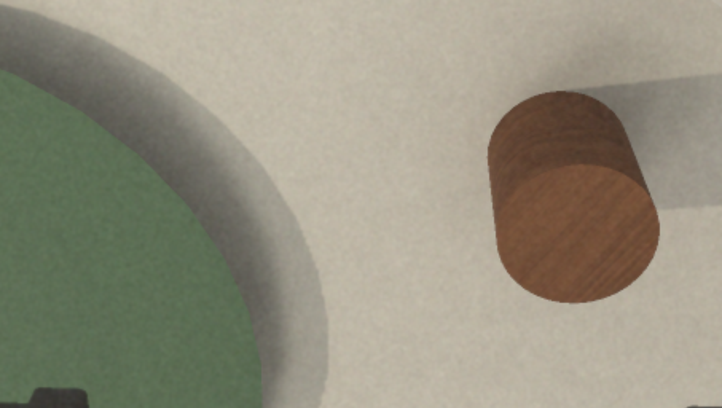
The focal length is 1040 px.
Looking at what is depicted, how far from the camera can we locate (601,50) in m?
0.303

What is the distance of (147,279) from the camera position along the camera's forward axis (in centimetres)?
34.0

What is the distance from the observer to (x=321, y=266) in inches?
13.63

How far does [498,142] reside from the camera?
0.307 m

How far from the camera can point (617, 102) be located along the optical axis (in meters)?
0.311

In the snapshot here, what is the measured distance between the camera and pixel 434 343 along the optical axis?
35.9cm

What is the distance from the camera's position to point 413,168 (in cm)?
32.6

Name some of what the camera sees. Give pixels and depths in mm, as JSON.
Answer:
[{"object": "cylinder", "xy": [569, 200], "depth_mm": 274}]

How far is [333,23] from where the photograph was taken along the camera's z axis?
0.996 feet
